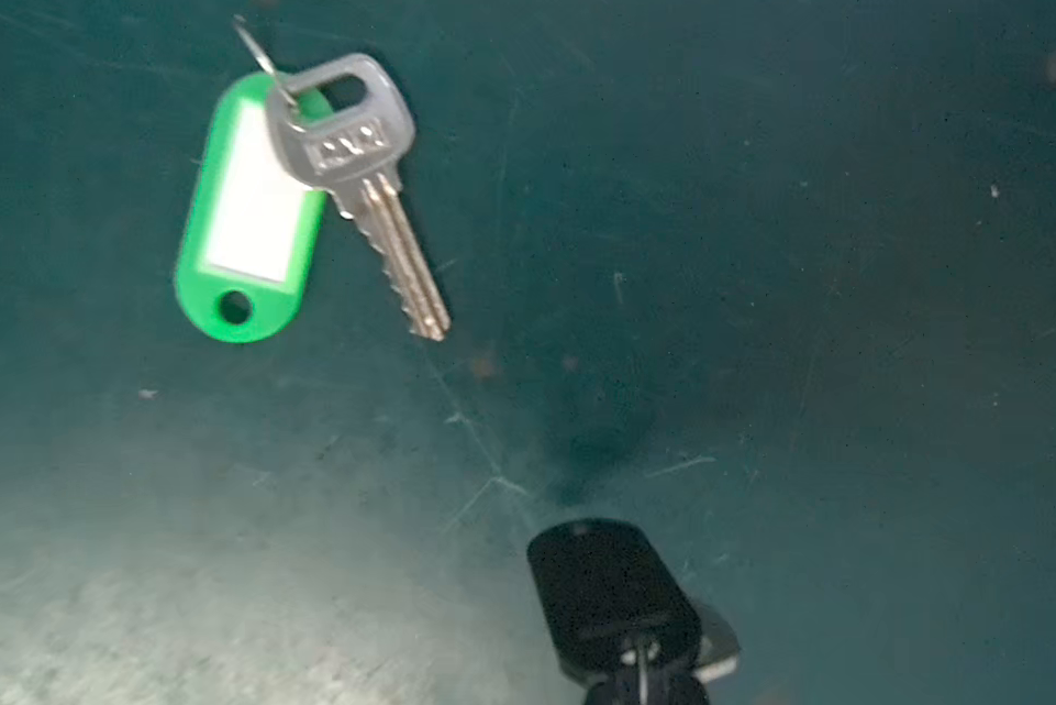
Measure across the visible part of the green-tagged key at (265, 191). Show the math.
True span ≈ 2.4 cm
Opposite edges: (198, 174), (324, 207)
Span in the image = √((324 − 198)² + (207 − 174)²) = 130 px
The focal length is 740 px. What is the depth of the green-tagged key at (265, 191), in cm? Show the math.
Distance from the camera = focal length × true span / span in the image = 740 × 2.4 / 130 = 13.7 cm
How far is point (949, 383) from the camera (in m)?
0.168
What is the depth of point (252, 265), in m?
0.143
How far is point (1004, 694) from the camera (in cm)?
17.4
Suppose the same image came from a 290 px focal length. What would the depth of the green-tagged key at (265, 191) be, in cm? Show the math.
Distance from the camera = focal length × true span / span in the image = 290 × 2.4 / 130 = 5.4 cm
